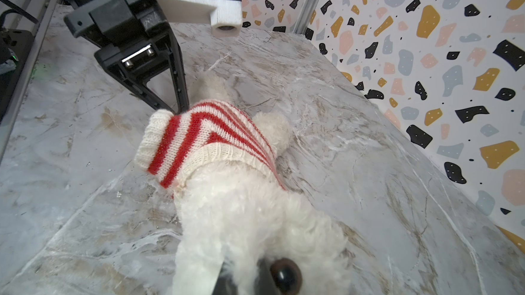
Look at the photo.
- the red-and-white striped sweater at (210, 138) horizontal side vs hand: Left
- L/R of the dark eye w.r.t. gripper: Right
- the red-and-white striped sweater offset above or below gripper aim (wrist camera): 1.9 cm up
